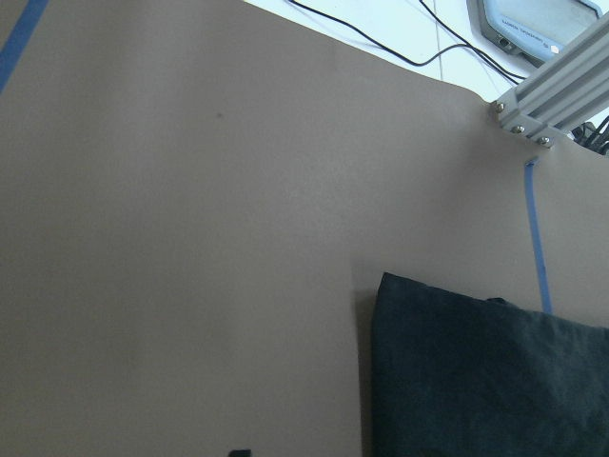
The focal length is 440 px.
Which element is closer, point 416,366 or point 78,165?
point 78,165

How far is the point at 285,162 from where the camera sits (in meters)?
0.298

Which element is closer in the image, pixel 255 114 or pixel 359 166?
pixel 255 114

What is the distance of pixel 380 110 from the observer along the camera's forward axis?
1.169 ft

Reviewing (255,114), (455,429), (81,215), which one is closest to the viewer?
(81,215)

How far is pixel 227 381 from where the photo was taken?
228 millimetres

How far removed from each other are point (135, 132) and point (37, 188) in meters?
0.062

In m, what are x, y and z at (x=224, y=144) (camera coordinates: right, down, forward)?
(-0.052, -0.055, 0.283)

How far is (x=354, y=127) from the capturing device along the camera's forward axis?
0.337 metres

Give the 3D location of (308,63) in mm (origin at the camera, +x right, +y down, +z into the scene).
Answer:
(3, -130, 344)

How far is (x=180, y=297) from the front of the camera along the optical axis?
234mm

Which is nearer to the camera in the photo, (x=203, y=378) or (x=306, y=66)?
(x=203, y=378)

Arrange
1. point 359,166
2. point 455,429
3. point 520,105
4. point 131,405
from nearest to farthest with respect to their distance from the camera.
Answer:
point 131,405, point 455,429, point 359,166, point 520,105

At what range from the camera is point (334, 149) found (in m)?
0.320

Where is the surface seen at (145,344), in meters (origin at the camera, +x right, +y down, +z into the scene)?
(-0.079, 0.056, 0.219)

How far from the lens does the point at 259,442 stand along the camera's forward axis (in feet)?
0.729

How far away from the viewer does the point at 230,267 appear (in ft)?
0.829

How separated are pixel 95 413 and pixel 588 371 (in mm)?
341

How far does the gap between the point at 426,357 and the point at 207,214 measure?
16.2 centimetres

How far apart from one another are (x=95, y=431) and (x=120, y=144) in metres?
0.151

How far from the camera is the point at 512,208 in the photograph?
14.83 inches

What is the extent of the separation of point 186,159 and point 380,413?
186 mm

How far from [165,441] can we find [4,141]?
172mm
